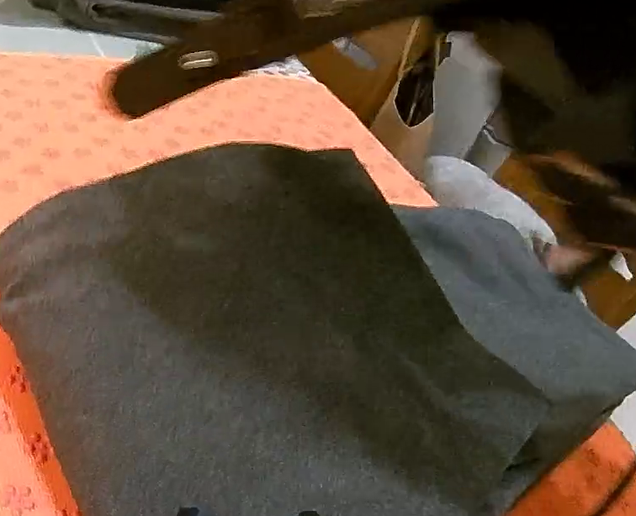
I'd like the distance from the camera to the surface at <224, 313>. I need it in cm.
19.1 cm
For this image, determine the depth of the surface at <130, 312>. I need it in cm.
18.3 cm
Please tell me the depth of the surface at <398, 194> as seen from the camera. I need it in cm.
44.2 cm
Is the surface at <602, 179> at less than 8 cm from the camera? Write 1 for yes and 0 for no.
0
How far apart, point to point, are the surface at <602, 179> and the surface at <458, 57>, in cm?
124.1 cm
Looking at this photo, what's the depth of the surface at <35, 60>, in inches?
15.4 in
